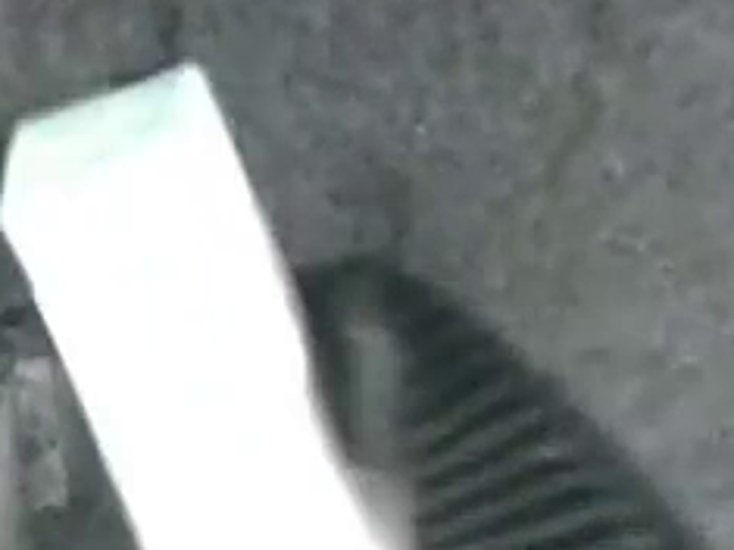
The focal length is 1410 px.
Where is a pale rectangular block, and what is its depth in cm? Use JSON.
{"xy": [188, 407], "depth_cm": 11.0}
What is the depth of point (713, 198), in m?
0.12
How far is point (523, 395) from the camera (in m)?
0.11
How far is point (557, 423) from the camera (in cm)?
10.3
